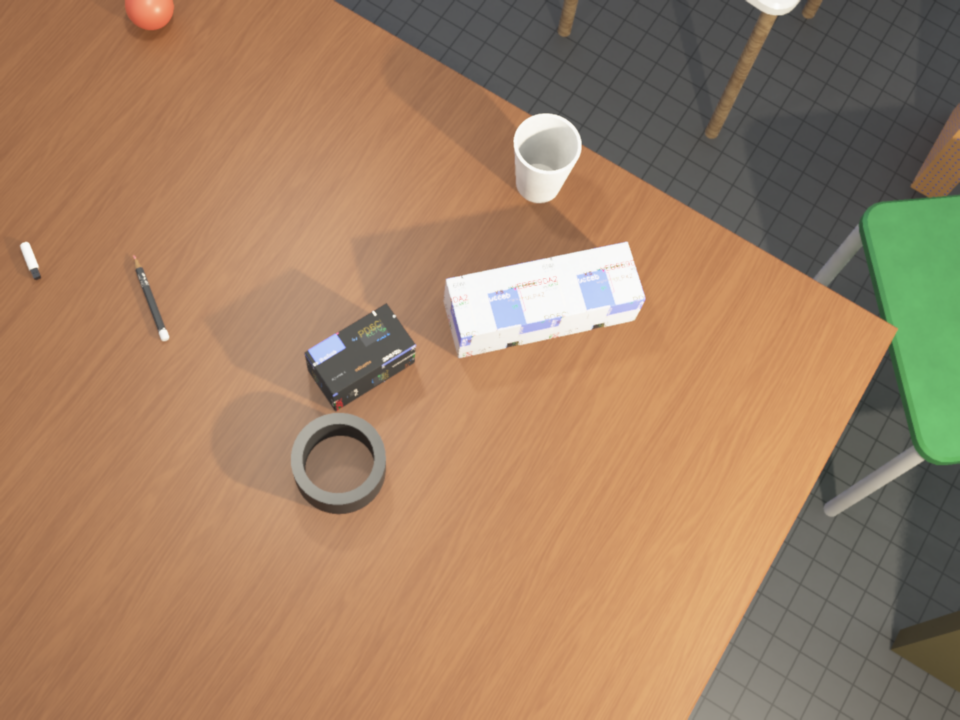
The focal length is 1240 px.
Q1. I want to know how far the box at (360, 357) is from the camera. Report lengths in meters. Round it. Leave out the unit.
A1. 1.3

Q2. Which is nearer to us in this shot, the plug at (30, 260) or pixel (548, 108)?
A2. plug at (30, 260)

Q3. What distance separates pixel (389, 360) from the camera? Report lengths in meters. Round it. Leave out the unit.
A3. 1.3

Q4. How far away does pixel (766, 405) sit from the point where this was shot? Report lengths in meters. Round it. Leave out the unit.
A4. 1.4

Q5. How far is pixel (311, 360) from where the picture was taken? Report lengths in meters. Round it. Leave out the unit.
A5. 1.3

